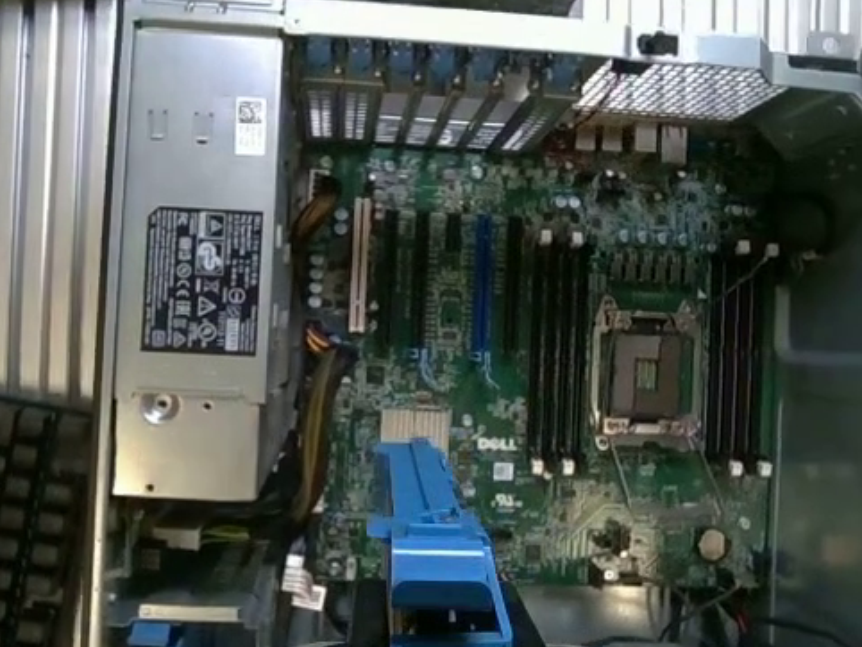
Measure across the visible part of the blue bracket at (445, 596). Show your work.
Physical span ≈ 1.7 cm
Edges: (390, 604), (500, 590)
Apparent span = √((500 - 390)² + (604 - 590)²) = 111 px
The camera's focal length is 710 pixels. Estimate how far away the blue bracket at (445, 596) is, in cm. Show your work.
Distance = focal length · physical span / apparent span = 710 · 1.7 / 111 = 10.9 cm
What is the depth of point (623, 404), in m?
0.47
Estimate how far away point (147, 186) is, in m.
0.31
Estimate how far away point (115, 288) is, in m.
0.31
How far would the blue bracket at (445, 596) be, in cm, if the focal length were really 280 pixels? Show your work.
Distance = focal length · physical span / apparent span = 280 · 1.7 / 111 = 4.3 cm
